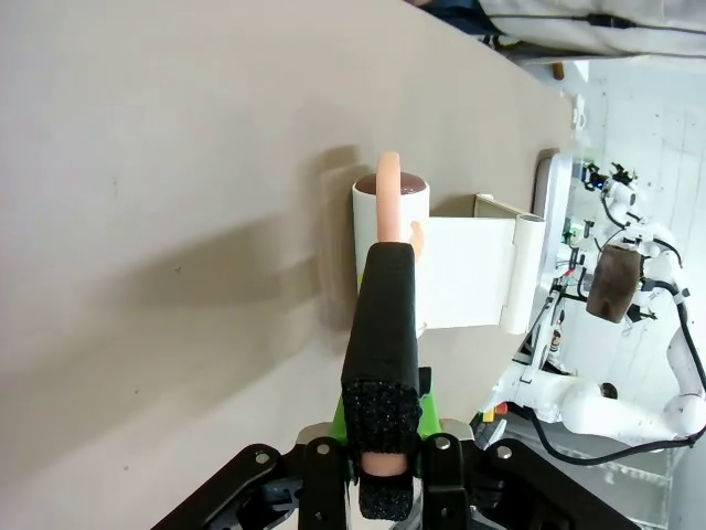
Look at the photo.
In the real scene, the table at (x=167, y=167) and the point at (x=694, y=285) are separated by 401.5 centimetres, point to point.
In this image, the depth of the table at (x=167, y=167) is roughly 14.1 centimetres.
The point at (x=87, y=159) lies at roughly 11.4 centimetres from the camera.
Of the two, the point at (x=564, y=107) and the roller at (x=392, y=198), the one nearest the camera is the roller at (x=392, y=198).
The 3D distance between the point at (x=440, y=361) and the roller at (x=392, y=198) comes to 30.2 centimetres.
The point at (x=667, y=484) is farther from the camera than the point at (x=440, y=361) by 217.0 centimetres.
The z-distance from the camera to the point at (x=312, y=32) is 18.1 centimetres.
